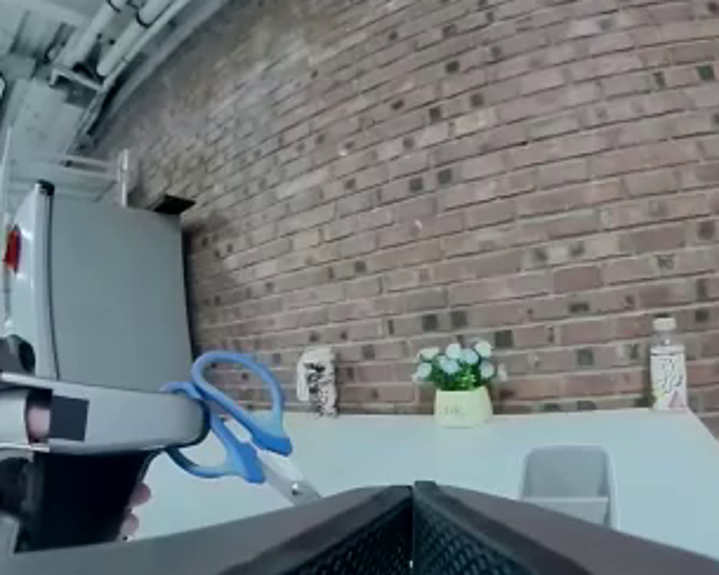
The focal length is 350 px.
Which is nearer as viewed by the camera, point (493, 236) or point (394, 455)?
point (394, 455)

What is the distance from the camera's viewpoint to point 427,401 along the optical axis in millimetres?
846

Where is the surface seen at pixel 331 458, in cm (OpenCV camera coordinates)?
(-6.1, 32.7, 64.8)

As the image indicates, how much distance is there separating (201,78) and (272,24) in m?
0.441

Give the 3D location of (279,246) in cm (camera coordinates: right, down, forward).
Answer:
(-25.4, -13.0, 112.9)

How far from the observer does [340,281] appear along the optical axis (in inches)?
39.14

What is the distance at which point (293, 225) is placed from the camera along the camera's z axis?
1096mm

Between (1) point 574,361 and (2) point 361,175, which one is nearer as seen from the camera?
(1) point 574,361

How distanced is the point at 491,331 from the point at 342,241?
471mm

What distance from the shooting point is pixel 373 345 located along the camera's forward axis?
934 millimetres

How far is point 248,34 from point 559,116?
124.7 centimetres

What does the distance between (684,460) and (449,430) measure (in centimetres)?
44.5

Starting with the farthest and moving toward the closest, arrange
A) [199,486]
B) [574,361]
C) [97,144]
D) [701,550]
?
1. [97,144]
2. [574,361]
3. [199,486]
4. [701,550]

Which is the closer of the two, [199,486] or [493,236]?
[199,486]

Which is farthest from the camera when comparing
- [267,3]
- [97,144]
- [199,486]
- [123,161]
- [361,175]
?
[97,144]

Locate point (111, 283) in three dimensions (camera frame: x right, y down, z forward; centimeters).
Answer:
(-82.8, -2.0, 110.3)

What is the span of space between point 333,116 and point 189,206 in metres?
0.645

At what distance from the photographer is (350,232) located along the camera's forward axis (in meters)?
0.977

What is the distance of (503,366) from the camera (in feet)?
2.236

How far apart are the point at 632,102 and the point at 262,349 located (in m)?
1.232

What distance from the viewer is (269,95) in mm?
1176

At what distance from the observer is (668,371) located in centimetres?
47.6

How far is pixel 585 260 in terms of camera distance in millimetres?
647
